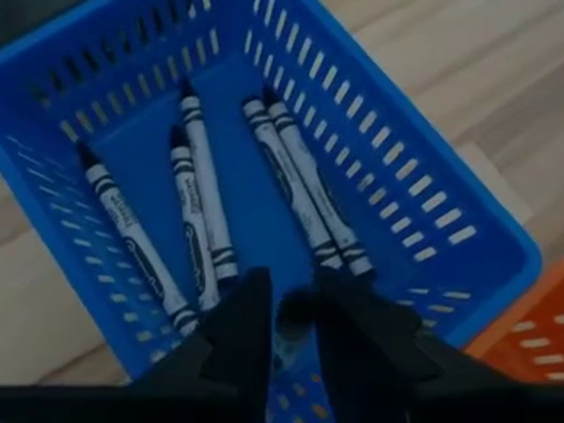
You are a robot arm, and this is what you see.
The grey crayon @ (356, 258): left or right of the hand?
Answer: right
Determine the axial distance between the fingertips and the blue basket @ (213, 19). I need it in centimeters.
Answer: ~10.8 centimeters
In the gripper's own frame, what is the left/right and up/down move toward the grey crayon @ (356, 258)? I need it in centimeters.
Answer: right by 2.9 centimeters / down by 2.5 centimeters
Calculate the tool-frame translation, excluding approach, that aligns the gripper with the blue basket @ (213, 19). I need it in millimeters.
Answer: left by 27 millimeters / up by 61 millimeters
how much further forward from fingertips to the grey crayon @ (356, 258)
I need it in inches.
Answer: ~2.6 inches
